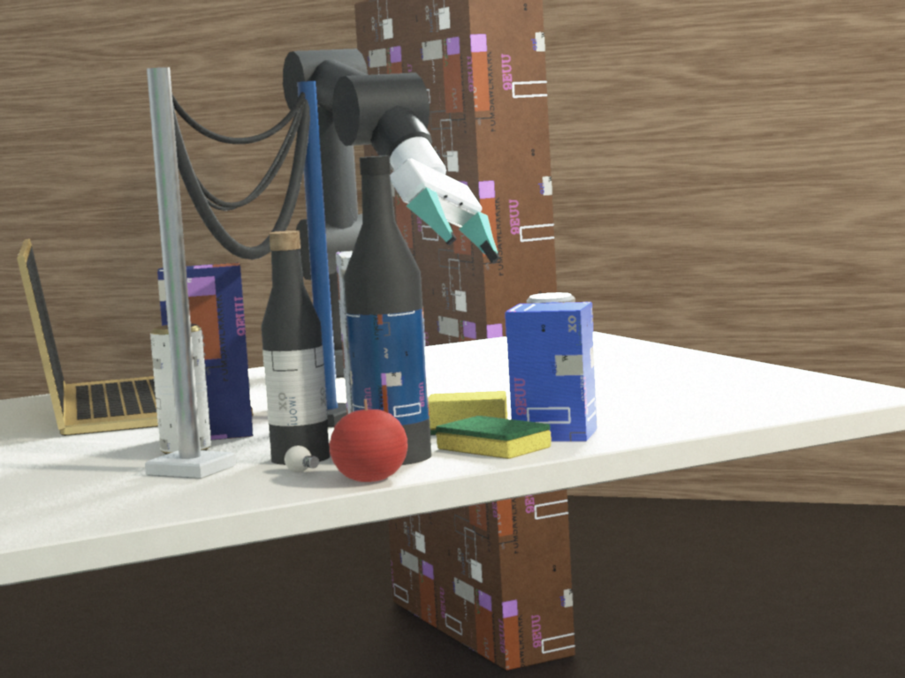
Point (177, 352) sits 1.60 m from the camera.
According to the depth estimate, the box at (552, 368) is 1.65 m from the camera.
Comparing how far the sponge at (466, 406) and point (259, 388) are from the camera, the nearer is the sponge at (466, 406).
